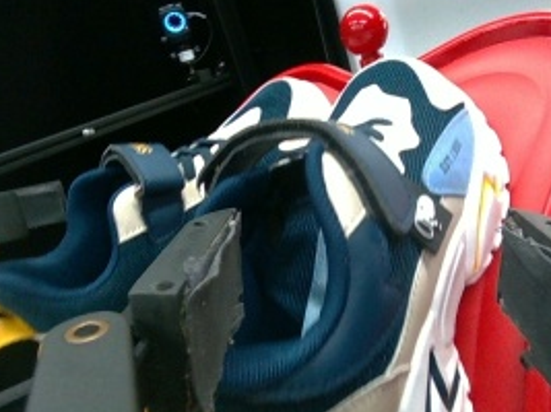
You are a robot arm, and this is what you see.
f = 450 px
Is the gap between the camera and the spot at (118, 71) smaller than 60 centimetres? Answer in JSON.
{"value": false}
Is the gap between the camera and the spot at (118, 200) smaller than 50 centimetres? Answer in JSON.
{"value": true}
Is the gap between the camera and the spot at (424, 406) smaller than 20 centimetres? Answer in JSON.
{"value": true}
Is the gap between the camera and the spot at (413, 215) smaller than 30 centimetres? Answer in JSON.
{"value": true}
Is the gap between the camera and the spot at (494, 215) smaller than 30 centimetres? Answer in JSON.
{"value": true}
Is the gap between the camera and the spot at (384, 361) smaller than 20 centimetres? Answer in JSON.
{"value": true}
